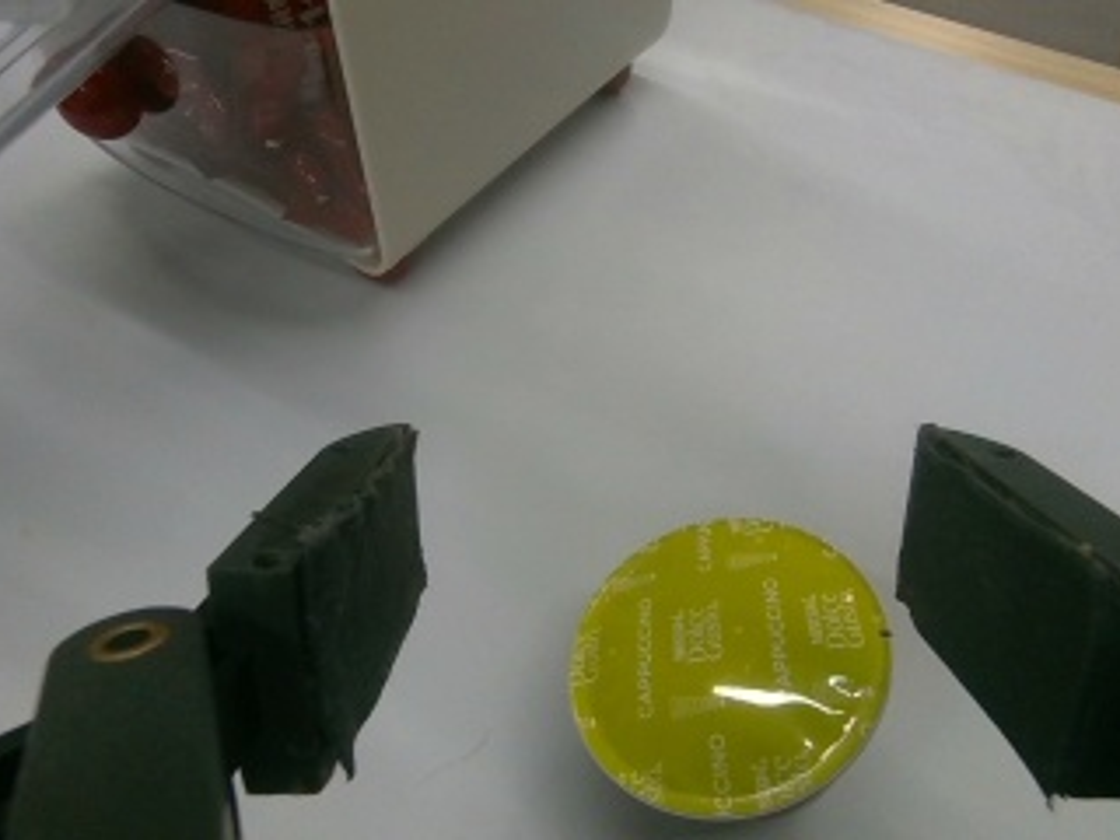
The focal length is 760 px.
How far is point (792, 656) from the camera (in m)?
0.121
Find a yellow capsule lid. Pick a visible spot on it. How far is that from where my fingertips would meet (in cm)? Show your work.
Where the fingertips would meet: at (650, 463), depth ≈ 11.2 cm
Yellow capsule lid: at (733, 638), depth ≈ 12.4 cm
Ahead = object depth − fingertip depth = 12.4 − 11.2 = 1.2 cm
Right of the fingertips ≈ 1.5 cm
Down from the fingertips ≈ 2.9 cm
Total distance = √(ahead² + right² + down²) = √(1.2² + 1.5² + 2.9²) = 3.5 cm
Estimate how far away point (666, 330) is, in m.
0.215
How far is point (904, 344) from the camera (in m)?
0.217
